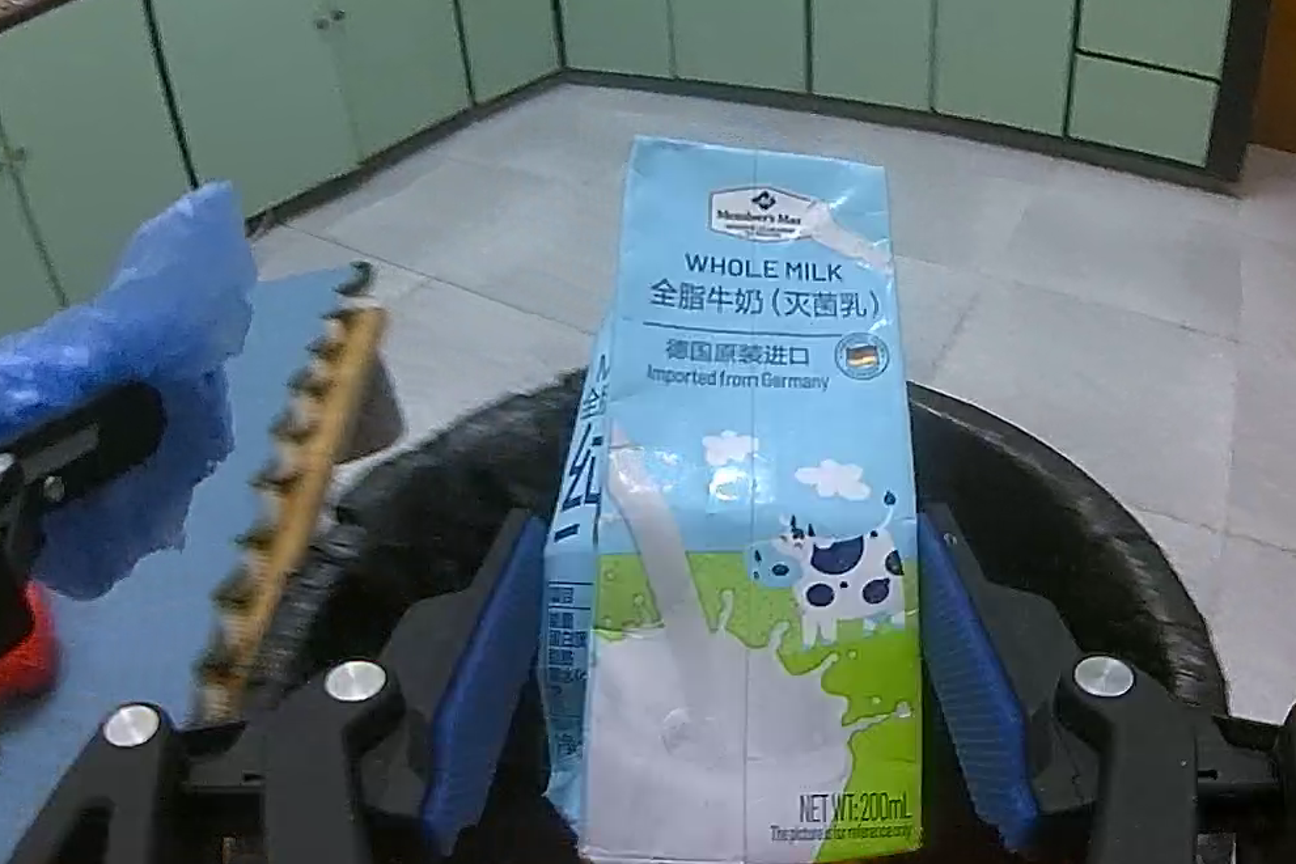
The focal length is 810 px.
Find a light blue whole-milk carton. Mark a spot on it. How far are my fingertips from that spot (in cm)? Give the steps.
Where the fingertips would meet: pixel (736, 536), depth ≈ 12.9 cm
Light blue whole-milk carton: pixel (746, 498), depth ≈ 11.3 cm
Forward = object depth − fingertip depth = 11.3 − 12.9 = -1.6 cm
Right of the fingertips ≈ 0.1 cm
Down from the fingertips ≈ -1.0 cm
Distance = √(forward² + right² + down²) = √((-1.6)² + 0.1² + (-1.0)²) = 1.9 cm
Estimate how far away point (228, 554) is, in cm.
29.0
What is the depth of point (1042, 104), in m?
1.867
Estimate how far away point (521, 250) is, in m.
1.639
